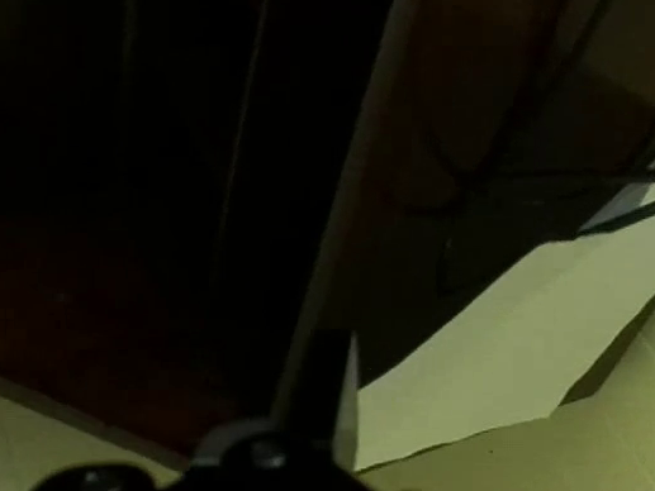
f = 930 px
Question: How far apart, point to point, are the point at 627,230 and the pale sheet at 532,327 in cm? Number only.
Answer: 8.4

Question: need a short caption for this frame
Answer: Dim wrist-camera view of a dark, reddish-brown object beside a pale sheet on a light floor-like surface.

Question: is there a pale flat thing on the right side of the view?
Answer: Yes, a pale sheet-like thing lies at the lower right.

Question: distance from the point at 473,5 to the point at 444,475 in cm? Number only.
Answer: 66.4

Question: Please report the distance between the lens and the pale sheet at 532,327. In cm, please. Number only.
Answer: 53.6

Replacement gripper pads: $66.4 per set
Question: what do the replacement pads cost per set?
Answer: $66.4 per set

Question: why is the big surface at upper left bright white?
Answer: It isn't white, it's very dark, nearly black with a reddish tint.

